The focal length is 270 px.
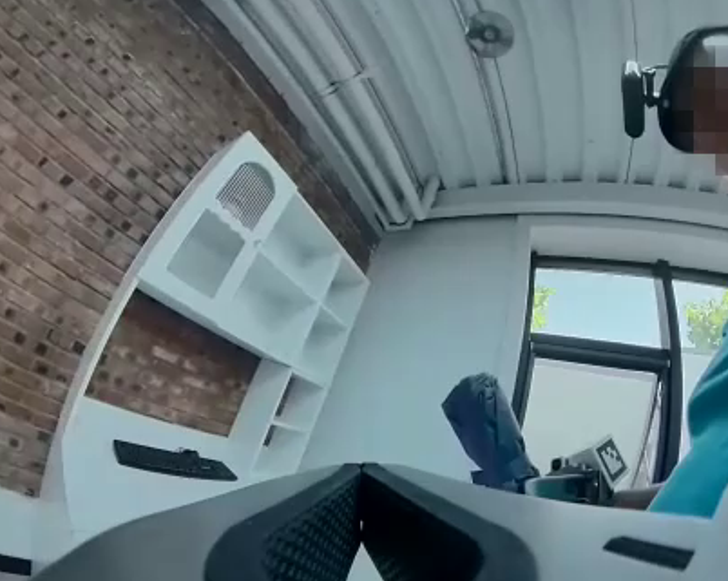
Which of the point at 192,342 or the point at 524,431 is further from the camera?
the point at 524,431

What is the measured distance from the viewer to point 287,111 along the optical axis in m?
1.46

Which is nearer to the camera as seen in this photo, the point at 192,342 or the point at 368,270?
the point at 192,342

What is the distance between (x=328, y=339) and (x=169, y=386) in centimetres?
81.8

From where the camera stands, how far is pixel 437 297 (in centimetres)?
175.8

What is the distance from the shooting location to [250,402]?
112.3 cm

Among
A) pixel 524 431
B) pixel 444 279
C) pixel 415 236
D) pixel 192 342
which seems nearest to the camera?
pixel 192 342

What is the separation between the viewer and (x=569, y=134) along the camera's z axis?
1.36 meters

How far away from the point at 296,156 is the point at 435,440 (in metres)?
1.75

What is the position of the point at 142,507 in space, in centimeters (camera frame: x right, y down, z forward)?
(-50.6, 46.7, 38.9)

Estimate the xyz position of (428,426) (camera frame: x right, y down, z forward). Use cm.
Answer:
(34.8, 71.5, 132.0)

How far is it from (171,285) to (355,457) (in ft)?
4.25

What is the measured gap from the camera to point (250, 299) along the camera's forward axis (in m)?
1.22

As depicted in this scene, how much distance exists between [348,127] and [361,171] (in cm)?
33.7

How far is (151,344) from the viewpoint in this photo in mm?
896

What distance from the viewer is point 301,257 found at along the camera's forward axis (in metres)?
1.48

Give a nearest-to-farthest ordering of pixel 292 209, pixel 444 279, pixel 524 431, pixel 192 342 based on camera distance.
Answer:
1. pixel 192 342
2. pixel 292 209
3. pixel 524 431
4. pixel 444 279

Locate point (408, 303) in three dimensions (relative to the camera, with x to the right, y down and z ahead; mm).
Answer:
(299, 82, 1840)

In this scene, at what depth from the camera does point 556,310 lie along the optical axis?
1631mm

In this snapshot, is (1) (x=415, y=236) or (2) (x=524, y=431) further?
(1) (x=415, y=236)

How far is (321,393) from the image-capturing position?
4.269 feet

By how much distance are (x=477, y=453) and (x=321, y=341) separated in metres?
1.25

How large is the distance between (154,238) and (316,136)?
1221 millimetres
